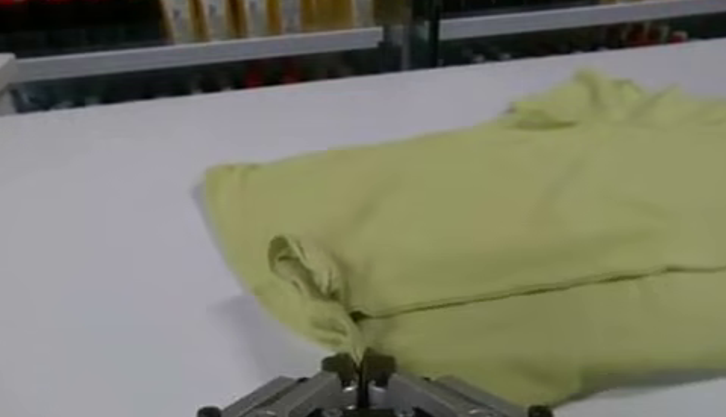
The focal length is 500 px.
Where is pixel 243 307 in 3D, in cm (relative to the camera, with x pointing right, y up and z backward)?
(-6.6, -5.4, -26.7)

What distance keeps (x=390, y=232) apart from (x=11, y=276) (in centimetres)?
23.5

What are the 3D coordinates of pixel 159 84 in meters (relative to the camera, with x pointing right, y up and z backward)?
(-0.470, 0.286, -1.142)

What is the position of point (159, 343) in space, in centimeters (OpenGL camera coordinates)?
(-10.4, -6.9, -24.4)

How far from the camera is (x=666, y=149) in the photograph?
428 millimetres

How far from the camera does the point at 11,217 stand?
33.9cm

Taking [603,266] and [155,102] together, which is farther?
[155,102]

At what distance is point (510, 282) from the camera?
282mm

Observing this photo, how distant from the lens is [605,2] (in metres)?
1.220

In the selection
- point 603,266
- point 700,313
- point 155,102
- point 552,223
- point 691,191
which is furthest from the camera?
point 155,102

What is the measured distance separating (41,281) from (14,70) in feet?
1.852

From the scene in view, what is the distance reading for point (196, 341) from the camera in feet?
0.804

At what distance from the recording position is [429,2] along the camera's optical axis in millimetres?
982

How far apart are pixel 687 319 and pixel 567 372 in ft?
0.255

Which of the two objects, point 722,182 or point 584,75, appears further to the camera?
point 584,75

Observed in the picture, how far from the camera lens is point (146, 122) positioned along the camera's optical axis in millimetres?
478

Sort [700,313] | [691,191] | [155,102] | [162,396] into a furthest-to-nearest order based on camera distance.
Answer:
[155,102], [691,191], [700,313], [162,396]

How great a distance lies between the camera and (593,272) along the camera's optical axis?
0.947ft

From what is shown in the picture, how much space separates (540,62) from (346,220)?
402 millimetres

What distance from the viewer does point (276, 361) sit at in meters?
0.236

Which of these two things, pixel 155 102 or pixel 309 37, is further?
pixel 309 37

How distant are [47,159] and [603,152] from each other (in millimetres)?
466

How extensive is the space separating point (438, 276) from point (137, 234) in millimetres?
199
